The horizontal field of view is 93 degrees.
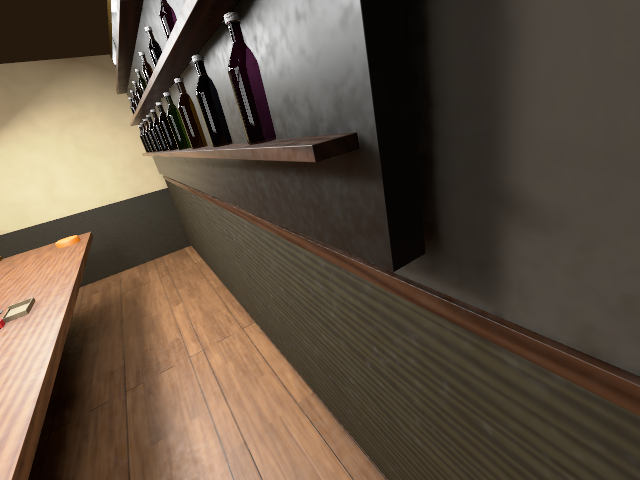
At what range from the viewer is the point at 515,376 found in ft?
2.115

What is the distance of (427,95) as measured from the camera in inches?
23.03

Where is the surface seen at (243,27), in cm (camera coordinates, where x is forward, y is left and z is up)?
(74.6, 18.9, 52.4)

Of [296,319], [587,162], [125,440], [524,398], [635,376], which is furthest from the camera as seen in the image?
[125,440]

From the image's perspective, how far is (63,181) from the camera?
4.403 meters

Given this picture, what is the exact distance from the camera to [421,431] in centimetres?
107.1

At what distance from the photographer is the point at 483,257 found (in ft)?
2.026

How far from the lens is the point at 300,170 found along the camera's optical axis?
0.781 m

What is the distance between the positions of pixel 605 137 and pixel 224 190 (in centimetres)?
139.1

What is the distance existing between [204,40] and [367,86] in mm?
748

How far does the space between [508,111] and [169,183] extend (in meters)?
5.014

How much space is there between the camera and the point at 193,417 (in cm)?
213.8

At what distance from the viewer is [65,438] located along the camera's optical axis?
7.199 ft

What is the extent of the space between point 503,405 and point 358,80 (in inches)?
30.37

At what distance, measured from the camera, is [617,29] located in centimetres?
35.5

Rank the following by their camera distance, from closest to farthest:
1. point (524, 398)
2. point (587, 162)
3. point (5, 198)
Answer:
point (587, 162) < point (524, 398) < point (5, 198)

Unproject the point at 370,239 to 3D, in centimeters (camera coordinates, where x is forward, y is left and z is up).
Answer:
(64.2, -10.7, 0.1)

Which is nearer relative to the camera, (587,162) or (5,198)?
(587,162)

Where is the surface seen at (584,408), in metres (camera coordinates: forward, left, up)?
(0.546, -0.477, -0.304)

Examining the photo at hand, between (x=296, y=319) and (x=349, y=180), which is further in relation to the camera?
(x=296, y=319)

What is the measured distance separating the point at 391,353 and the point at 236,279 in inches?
87.97

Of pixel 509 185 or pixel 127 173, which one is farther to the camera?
pixel 127 173

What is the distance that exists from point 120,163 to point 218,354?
373.2 centimetres
